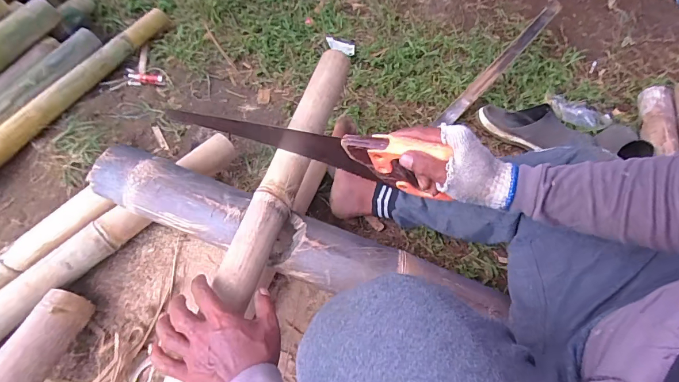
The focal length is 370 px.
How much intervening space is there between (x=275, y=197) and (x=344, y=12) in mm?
829

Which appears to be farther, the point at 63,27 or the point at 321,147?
the point at 63,27

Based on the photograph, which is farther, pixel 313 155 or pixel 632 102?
pixel 632 102

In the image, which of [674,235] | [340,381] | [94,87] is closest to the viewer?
[340,381]

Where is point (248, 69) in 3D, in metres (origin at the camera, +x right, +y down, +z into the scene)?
(-0.243, -0.327, 0.999)

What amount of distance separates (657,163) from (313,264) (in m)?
0.417

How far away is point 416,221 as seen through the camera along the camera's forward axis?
2.084ft

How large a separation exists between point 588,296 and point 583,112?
0.734 m

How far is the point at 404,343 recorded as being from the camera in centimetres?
18.6

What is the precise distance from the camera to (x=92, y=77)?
887mm

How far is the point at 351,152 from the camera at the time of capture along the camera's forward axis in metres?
0.486

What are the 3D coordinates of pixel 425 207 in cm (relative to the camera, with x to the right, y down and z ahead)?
(14.5, 2.9, 61.4)

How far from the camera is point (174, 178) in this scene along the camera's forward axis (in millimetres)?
572

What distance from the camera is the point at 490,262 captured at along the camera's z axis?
672 mm

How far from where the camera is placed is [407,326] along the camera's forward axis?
0.193 meters

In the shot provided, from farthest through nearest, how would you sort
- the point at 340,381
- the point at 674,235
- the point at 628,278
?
the point at 628,278, the point at 674,235, the point at 340,381

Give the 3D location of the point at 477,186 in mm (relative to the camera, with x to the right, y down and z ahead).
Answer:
(159, -5, 420)

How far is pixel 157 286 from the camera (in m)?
0.659

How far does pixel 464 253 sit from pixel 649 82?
874 mm

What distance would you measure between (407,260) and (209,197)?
0.310m

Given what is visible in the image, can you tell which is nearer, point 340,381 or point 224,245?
point 340,381

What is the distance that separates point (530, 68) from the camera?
1066mm

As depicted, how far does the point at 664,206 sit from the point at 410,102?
2.072 feet
